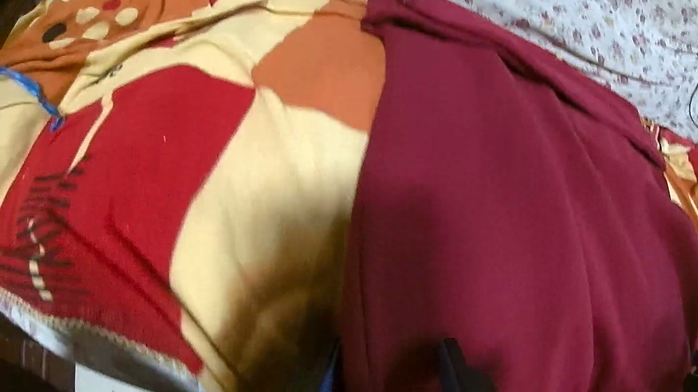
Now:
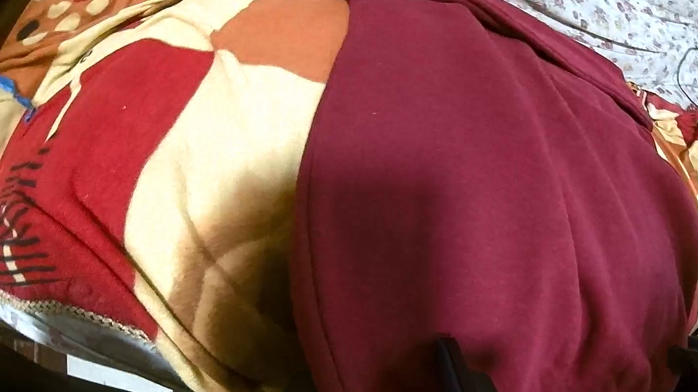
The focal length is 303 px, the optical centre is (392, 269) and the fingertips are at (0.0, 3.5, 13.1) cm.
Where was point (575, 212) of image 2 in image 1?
[589, 250]
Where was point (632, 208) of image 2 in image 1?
[642, 248]
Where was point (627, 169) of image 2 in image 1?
[640, 212]
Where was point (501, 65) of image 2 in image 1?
[527, 110]
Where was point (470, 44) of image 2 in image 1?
[498, 90]
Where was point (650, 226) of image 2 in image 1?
[659, 264]
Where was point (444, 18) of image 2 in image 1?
[474, 62]
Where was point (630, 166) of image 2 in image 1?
[642, 210]
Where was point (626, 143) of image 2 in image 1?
[640, 189]
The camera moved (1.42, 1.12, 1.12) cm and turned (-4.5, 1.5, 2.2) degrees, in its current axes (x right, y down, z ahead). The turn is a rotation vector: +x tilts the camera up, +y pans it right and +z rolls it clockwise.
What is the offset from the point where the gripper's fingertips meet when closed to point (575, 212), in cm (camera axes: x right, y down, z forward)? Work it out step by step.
In image 1: (589, 250)
Lens distortion: too large to triangulate
Depth by eye ≈ 14.3 cm
Right of the camera ≈ 10.1 cm
Down from the camera ≈ -3.1 cm
Offset = (right, down, depth) - fingertips = (10.1, -3.1, 14.3) - (0.0, 3.5, 13.1) = (10.1, -6.6, 1.2) cm
Would closing now pinch that exact spot? no
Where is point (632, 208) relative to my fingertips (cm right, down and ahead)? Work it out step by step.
In image 1: (642, 248)
Lens distortion: too large to triangulate
Depth by eye ≈ 16.0 cm
Right of the camera ≈ 16.9 cm
Down from the camera ≈ -4.2 cm
Offset = (right, down, depth) - fingertips = (16.9, -4.2, 16.0) - (0.0, 3.5, 13.1) = (16.9, -7.7, 2.9) cm
Would closing now pinch that exact spot? no
